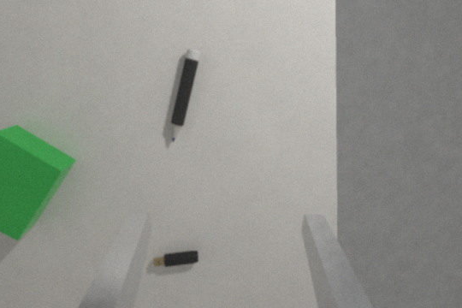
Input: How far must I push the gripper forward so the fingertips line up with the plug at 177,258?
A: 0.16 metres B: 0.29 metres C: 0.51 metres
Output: A: 0.16 metres
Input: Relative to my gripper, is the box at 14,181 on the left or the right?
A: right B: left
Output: B: left
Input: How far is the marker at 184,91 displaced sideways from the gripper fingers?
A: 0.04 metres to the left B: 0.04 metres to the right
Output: A: 0.04 metres to the left
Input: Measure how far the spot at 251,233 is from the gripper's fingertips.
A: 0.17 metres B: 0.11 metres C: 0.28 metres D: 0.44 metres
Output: C: 0.28 metres
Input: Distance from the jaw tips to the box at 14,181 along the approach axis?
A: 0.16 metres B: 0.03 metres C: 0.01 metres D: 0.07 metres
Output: A: 0.16 metres
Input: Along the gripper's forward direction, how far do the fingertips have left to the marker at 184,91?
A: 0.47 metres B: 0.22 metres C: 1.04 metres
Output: B: 0.22 metres
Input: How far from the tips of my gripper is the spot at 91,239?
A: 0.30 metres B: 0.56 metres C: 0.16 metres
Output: A: 0.30 metres
